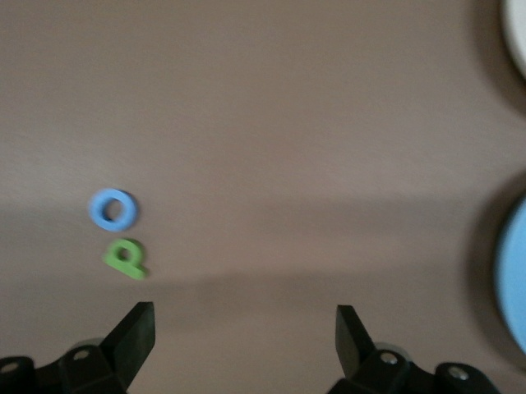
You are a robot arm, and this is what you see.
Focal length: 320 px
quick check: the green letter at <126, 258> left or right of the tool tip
Should be left.

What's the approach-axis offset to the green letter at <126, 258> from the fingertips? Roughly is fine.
Around 3 in to go.

